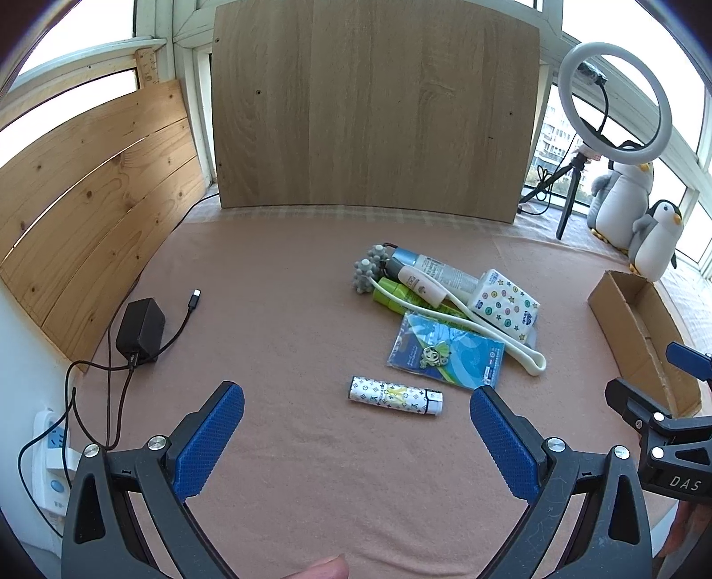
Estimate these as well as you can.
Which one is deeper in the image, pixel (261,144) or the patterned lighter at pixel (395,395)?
pixel (261,144)

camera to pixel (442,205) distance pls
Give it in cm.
43.3

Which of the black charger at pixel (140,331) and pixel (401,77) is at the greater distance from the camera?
pixel (401,77)

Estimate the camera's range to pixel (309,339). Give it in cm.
26.6

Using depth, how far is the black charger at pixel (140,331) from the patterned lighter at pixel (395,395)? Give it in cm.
25.5

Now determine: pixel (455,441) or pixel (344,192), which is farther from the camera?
pixel (344,192)

